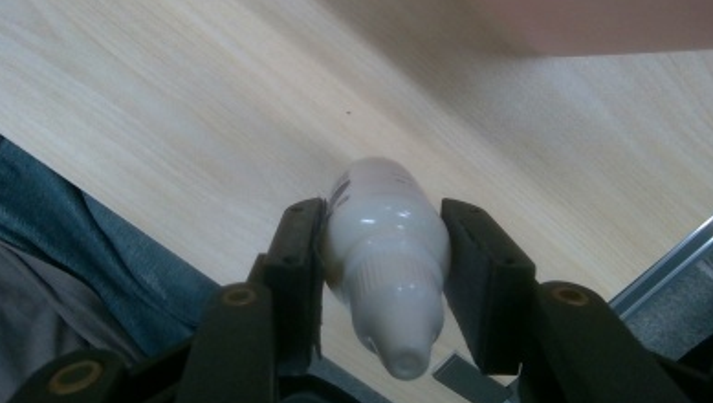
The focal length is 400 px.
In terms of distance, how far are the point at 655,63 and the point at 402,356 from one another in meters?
0.20

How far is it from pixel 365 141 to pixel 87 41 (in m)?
0.14

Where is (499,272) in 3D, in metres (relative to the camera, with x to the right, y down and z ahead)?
(0.026, 0.013, 0.072)

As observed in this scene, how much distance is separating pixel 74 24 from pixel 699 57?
0.29 m

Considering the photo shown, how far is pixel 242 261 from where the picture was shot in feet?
0.72

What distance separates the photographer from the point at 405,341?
62 millimetres

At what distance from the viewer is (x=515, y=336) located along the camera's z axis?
0.07 m

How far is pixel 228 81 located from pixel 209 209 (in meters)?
0.07

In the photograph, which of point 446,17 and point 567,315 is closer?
point 567,315

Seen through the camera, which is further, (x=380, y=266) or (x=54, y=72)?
(x=54, y=72)

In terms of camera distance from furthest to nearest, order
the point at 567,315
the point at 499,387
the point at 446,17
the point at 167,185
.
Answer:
the point at 499,387 → the point at 167,185 → the point at 446,17 → the point at 567,315

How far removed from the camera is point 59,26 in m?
0.18

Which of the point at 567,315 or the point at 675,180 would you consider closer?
the point at 567,315

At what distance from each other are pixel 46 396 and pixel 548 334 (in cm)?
7.1

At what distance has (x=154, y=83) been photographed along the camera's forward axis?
0.19m

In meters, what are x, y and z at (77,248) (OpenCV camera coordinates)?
(-0.199, 0.033, 0.276)

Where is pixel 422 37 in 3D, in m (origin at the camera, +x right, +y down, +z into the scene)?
(0.030, -0.075, 0.183)

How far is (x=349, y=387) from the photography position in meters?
0.26

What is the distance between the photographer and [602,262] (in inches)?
8.44

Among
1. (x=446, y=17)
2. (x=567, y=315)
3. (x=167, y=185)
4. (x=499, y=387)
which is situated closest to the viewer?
(x=567, y=315)

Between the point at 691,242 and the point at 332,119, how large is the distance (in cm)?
20.4

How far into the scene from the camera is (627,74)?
18.6 cm

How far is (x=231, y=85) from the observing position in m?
0.19
